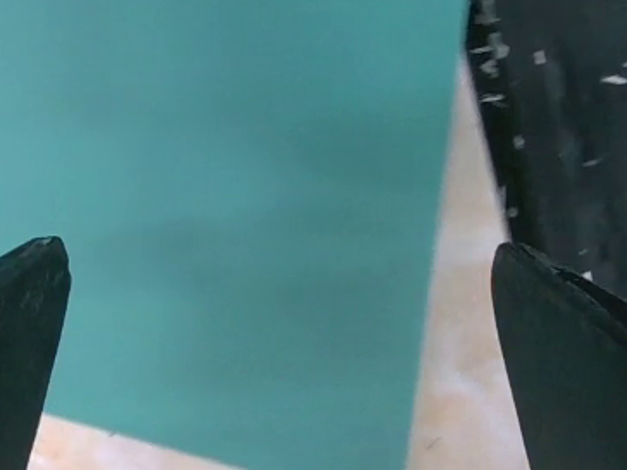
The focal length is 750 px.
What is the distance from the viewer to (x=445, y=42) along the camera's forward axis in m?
0.162

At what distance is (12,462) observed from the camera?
0.122 m

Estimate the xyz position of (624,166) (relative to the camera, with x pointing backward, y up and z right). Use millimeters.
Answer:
(-165, 15, 68)

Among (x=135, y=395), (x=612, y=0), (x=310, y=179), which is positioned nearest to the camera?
(x=612, y=0)

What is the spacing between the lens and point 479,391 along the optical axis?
20.0 cm

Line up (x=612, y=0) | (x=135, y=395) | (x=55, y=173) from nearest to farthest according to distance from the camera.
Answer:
(x=612, y=0) → (x=55, y=173) → (x=135, y=395)

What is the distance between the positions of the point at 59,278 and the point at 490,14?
0.106 m

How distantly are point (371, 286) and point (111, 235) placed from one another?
0.245 ft

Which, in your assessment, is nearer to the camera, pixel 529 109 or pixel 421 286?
pixel 529 109

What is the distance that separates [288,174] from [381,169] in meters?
0.024

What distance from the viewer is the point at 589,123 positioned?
0.537 ft

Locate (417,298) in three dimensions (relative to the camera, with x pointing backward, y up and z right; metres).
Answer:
(-0.191, -0.016, 0.026)

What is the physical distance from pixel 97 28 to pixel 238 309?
8.4 cm

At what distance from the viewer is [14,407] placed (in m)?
0.122

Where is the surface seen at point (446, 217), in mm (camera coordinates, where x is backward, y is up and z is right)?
(-182, 4, 32)

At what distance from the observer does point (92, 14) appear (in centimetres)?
18.2

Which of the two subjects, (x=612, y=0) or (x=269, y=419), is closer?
(x=612, y=0)

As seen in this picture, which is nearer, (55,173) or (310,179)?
(310,179)

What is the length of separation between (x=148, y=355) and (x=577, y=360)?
0.144 metres

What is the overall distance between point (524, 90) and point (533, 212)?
29 mm

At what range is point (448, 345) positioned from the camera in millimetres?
196

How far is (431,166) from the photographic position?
176mm

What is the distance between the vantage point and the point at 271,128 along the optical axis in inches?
7.16
